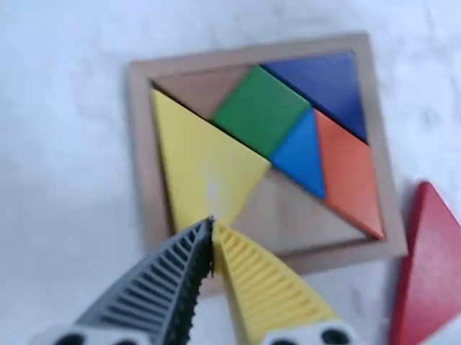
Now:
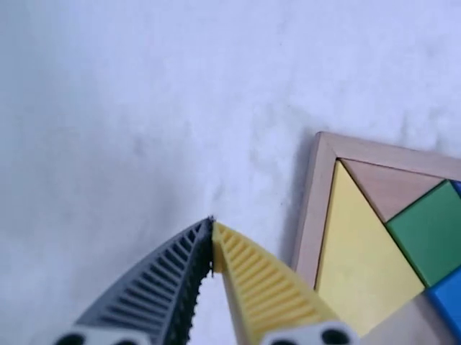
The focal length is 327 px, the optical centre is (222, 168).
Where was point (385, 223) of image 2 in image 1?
[210, 120]
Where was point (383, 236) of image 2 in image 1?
[213, 132]
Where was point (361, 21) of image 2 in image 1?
out of view
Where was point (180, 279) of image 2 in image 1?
on the gripper
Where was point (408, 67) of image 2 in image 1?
out of view
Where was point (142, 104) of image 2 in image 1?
out of view
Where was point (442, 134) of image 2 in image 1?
[241, 24]
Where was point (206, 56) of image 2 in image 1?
out of view
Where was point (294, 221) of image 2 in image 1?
[142, 153]
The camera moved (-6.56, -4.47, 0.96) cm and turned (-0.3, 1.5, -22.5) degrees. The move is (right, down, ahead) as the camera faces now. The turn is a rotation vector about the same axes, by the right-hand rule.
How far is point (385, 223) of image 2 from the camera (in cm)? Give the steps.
Same point in image 1: (210, 120)
Lens distortion: small
Corrected for the turn = (210, 120) rotated by (0.3, -1.5, 22.5) degrees = (221, 116)
Disparity in x = 221 - 385 = -164 px
Pixels from centre = 221 - 222 = -1 px
Depth = (focal length * move right - pixels from centre * move ahead) / disparity = (327 * (-6.56) - (-1) * 0.96) / (-164) = (-2145.12 - (-0.96)) / (-164) = -2144.16 / (-164) = 13.1 cm
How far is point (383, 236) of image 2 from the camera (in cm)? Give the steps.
Same point in image 1: (213, 132)
Lens distortion: small
Corrected for the turn = (213, 132) rotated by (0.3, -1.5, 22.5) degrees = (219, 128)
Disparity in x = 219 - 383 = -164 px
Pixels from centre = 219 - 222 = -3 px
Depth = (focal length * move right - pixels from centre * move ahead) / disparity = (327 * (-6.56) - (-3) * 0.96) / (-164) = (-2145.12 - (-2.88)) / (-164) = -2142.24 / (-164) = 13.1 cm
